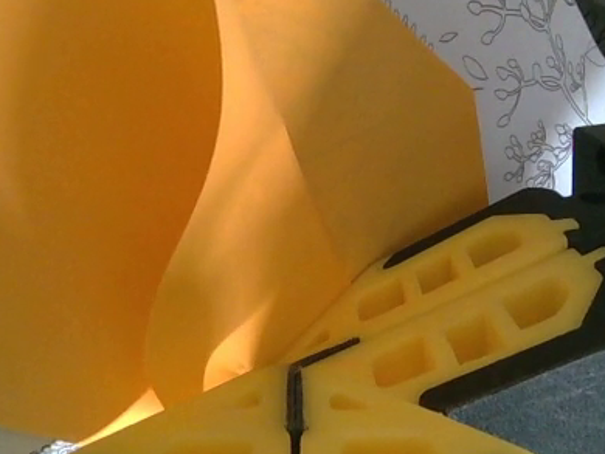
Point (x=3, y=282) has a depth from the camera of 8 cm.
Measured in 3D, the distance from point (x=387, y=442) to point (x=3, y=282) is 5 cm.
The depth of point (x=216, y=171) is 10 cm.
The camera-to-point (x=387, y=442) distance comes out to 7 cm.
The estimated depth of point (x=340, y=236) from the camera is 13 cm.
